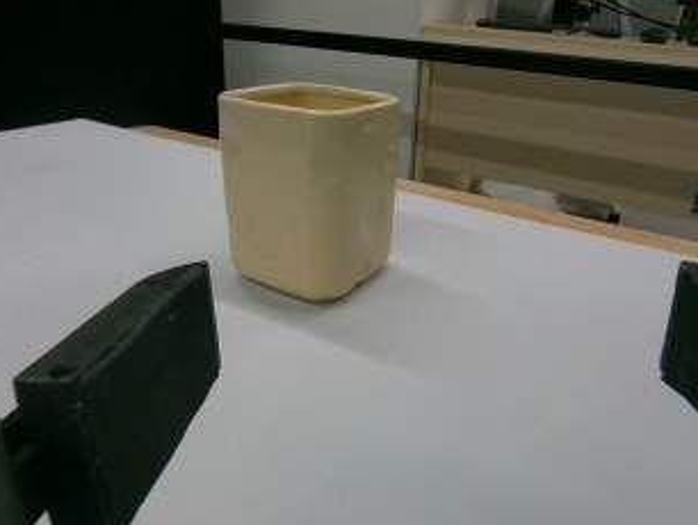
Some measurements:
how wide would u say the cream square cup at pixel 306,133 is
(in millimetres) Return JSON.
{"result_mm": 96}
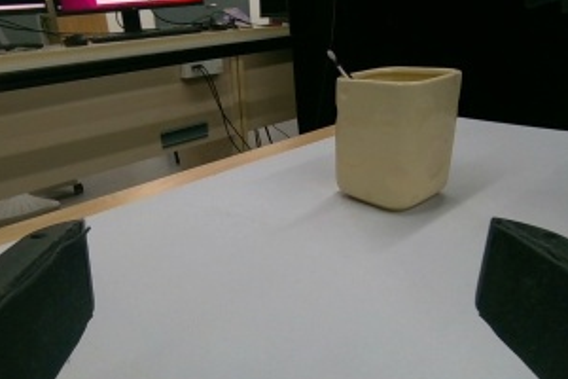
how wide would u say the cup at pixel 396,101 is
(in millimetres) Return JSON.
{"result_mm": 98}
